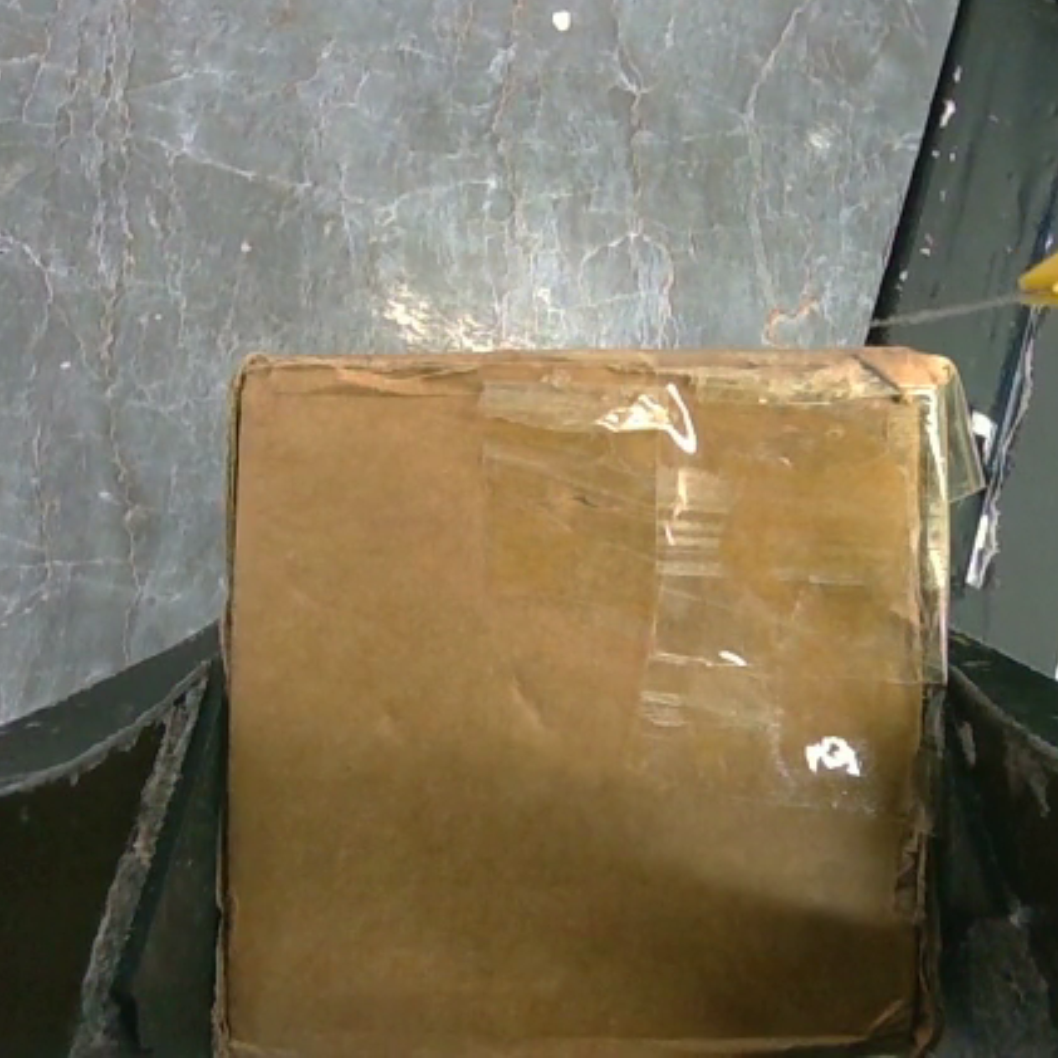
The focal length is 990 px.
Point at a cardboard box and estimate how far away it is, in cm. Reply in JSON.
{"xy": [586, 657], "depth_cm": 9.4}
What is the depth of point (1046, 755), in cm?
7.6
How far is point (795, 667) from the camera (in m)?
0.094
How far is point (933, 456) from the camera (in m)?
0.096
